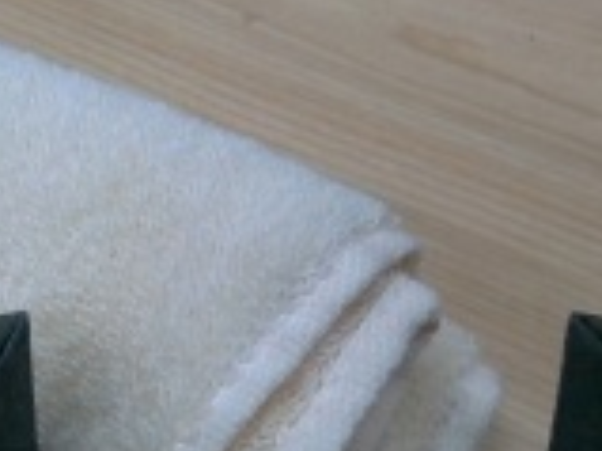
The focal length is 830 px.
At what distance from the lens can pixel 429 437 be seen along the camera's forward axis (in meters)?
0.10

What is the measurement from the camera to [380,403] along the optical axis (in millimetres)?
99

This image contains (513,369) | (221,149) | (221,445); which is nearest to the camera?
(221,445)

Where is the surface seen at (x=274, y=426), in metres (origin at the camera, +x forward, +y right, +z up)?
(0.091, -0.003, -0.022)

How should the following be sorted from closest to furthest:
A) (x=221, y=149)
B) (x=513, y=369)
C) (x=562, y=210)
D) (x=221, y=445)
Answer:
(x=221, y=445), (x=221, y=149), (x=513, y=369), (x=562, y=210)

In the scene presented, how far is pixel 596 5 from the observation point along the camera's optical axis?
0.655 ft

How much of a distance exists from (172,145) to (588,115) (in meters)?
0.10

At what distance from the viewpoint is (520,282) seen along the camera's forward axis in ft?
0.51

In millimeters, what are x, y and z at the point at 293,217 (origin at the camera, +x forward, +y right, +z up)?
(103, -1, 1)

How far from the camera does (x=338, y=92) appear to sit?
0.19 meters

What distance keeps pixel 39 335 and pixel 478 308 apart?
0.08 metres

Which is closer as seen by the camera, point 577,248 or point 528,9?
point 577,248

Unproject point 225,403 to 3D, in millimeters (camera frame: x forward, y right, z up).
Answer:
(91, -9, -20)

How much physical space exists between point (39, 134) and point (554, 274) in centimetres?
9.5

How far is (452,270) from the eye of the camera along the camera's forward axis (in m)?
0.16

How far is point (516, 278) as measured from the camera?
156 mm

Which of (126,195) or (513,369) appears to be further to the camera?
(513,369)

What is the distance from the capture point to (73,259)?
10.3cm

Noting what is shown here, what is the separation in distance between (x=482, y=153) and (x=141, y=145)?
8.6 centimetres

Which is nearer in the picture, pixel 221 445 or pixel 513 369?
pixel 221 445

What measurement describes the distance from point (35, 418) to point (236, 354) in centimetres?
2.4

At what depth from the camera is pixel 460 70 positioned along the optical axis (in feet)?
0.62
